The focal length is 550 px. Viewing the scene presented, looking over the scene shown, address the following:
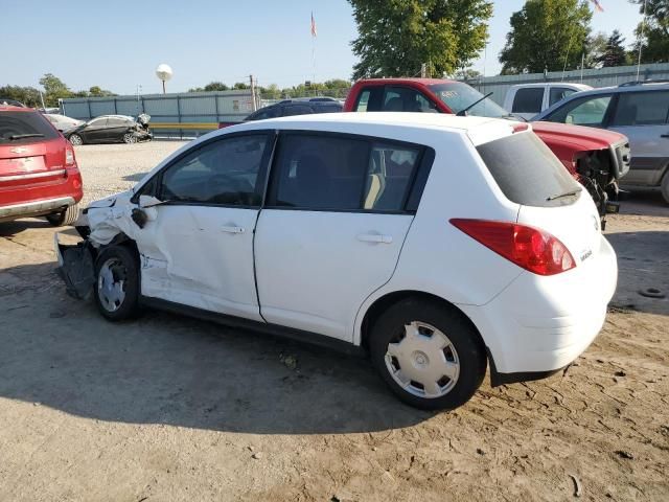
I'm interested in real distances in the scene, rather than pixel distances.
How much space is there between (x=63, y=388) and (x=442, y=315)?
2.52 metres

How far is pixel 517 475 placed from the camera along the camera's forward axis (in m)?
2.67

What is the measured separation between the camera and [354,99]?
8.05 meters

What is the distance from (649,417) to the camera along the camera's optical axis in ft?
10.1

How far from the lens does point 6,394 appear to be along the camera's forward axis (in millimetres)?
3568

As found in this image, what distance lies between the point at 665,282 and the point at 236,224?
13.4 feet

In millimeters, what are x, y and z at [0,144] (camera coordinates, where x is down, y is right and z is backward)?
(-1303, -4102, -6785)

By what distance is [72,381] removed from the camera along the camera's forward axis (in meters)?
3.72

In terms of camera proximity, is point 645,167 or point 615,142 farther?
point 645,167

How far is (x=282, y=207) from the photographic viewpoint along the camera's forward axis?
3602 millimetres

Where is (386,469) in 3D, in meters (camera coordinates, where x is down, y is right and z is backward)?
(1.09, 0.26, -2.76)

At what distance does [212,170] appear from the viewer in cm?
405

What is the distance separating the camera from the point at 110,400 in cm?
347

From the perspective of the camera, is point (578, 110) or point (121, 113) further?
point (121, 113)

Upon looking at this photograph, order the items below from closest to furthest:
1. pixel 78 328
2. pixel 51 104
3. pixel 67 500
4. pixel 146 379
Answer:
pixel 67 500 → pixel 146 379 → pixel 78 328 → pixel 51 104

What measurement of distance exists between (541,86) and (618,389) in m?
10.8

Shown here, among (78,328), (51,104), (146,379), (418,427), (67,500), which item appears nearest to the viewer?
(67,500)

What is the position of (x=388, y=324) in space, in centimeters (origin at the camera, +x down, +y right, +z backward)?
(43, 31, -320)

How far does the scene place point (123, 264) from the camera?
4.57 meters

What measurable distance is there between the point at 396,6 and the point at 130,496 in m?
36.8

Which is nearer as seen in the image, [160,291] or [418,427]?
[418,427]

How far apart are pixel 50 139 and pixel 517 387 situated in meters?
6.69

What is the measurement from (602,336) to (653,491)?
1765mm
